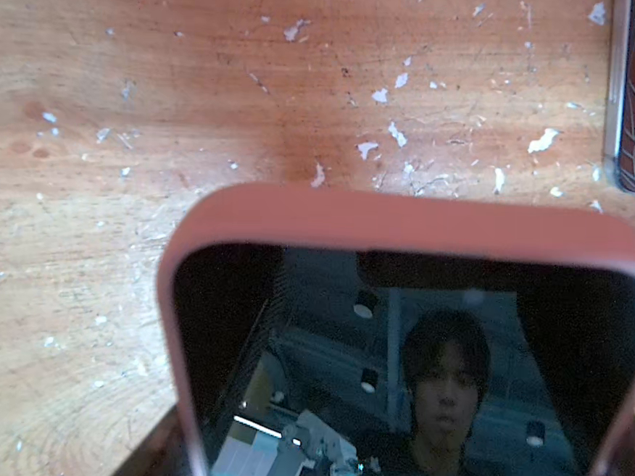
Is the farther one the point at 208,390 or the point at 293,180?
the point at 293,180

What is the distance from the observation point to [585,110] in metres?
0.159

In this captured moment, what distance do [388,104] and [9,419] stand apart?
0.513ft

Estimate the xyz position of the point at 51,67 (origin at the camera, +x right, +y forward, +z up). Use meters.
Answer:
(-0.073, 0.142, 0.045)

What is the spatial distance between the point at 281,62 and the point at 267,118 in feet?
0.055

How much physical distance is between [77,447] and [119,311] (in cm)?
5.1

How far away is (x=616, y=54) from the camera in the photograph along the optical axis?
14.8 centimetres

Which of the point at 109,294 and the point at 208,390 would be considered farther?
the point at 109,294

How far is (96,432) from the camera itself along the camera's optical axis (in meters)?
0.192

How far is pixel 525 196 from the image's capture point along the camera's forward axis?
171 mm

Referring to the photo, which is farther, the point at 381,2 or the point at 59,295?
the point at 59,295

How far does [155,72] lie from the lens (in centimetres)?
14.5

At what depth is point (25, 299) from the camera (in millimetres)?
170

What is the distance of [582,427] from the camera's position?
3.17 inches

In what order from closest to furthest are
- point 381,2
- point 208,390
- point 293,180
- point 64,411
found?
1. point 208,390
2. point 381,2
3. point 293,180
4. point 64,411

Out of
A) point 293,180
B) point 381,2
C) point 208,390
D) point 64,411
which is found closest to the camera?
point 208,390

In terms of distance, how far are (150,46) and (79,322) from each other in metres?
0.086

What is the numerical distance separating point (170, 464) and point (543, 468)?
0.203 ft

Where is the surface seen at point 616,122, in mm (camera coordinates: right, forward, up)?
(105, 155, 37)

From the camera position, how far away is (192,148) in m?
0.155

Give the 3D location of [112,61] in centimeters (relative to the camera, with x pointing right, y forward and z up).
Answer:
(-5.7, 14.2, 4.8)

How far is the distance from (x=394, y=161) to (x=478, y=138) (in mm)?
30

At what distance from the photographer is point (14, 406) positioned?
18.5 centimetres
